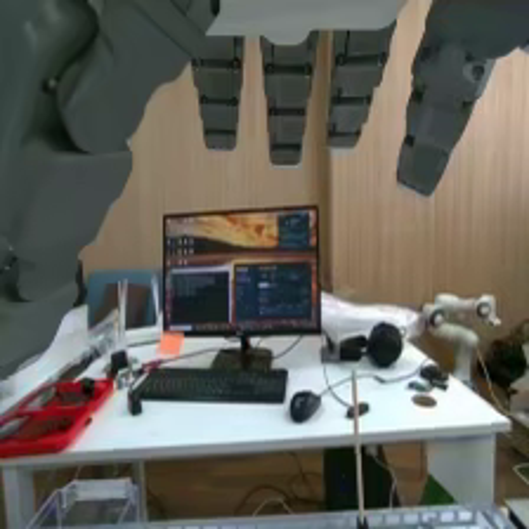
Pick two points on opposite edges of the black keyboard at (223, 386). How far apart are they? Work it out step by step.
Real span ≈ 41.7 cm
Edge pixels: (140, 386), (284, 386)
Apparent span = 284 - 140 = 144 px
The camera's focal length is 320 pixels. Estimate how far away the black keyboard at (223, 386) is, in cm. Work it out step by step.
Distance = focal length * real span / apparent span = 320 * 41.7 / 144 = 92.7 cm
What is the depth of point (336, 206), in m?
2.460
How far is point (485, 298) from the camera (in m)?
2.331
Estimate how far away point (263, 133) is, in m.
2.572
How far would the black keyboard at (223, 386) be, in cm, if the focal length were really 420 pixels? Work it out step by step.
Distance = focal length * real span / apparent span = 420 * 41.7 / 144 = 121.6 cm
